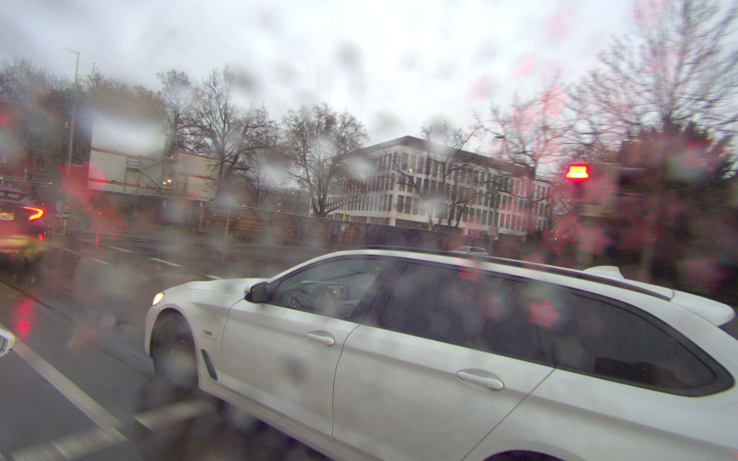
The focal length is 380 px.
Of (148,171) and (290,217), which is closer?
(290,217)

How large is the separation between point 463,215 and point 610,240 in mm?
22187

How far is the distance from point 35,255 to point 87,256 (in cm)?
3590

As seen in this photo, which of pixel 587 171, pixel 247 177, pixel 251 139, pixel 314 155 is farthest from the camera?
pixel 314 155

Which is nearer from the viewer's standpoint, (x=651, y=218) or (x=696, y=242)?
(x=651, y=218)

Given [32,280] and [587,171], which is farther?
[32,280]

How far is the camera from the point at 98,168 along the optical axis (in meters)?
36.6

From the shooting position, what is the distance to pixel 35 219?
7491 mm

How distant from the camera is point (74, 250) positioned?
782 centimetres

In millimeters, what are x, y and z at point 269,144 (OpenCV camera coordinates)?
(-7120, -6512, 26623)

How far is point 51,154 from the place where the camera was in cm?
748

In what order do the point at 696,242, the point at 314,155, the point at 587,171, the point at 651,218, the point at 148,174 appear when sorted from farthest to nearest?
the point at 314,155, the point at 148,174, the point at 696,242, the point at 651,218, the point at 587,171

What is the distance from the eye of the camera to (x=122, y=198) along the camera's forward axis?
31.6 m

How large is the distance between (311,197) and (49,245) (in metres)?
55.2

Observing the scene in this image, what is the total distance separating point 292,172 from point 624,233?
166 feet

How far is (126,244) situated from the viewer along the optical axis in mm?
32048

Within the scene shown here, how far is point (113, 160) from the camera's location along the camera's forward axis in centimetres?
3716

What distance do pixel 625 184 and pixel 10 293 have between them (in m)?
10.7

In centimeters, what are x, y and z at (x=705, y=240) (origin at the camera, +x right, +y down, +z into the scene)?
(1622, -3, 1835)

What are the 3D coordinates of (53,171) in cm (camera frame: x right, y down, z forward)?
(-626, -131, 749)

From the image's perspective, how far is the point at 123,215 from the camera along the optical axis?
1251 inches

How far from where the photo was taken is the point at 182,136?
190ft

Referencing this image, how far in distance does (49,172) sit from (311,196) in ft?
181
